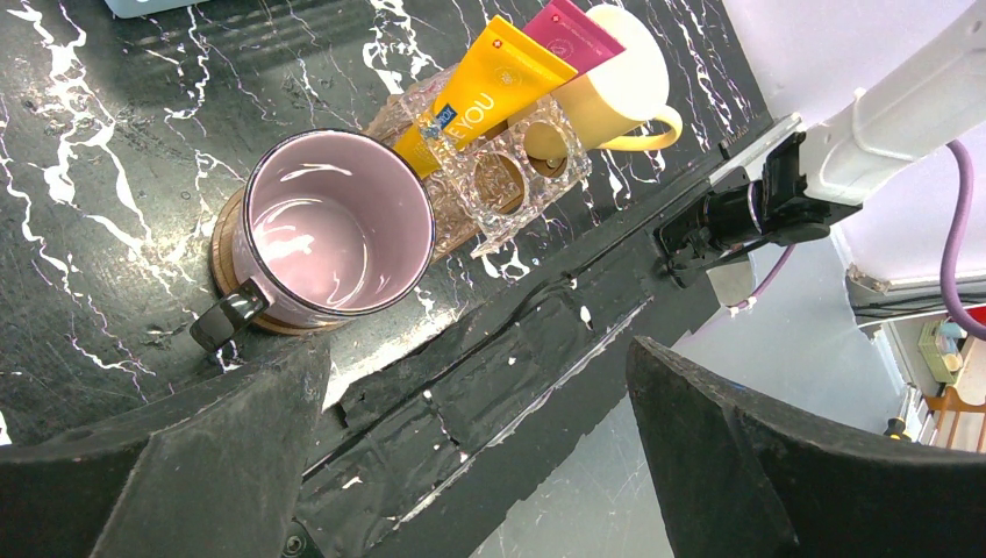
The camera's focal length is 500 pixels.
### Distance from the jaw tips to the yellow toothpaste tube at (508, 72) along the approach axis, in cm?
14.4 centimeters

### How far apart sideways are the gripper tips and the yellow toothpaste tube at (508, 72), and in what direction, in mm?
14 millimeters to the right

